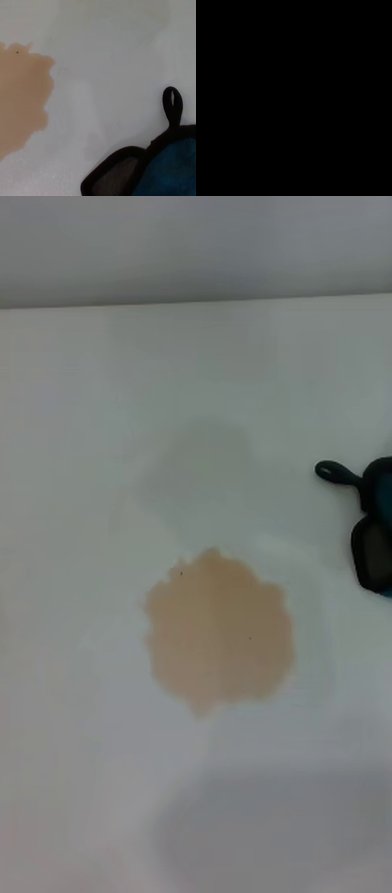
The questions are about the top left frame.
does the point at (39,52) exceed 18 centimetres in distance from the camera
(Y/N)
Y
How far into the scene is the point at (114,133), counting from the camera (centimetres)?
21.0 centimetres
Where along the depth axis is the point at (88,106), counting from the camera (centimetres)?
21.6 centimetres
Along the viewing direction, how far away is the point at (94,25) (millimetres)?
231 millimetres
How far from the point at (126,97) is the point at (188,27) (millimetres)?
90 millimetres
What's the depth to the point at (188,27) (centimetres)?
22.8 centimetres
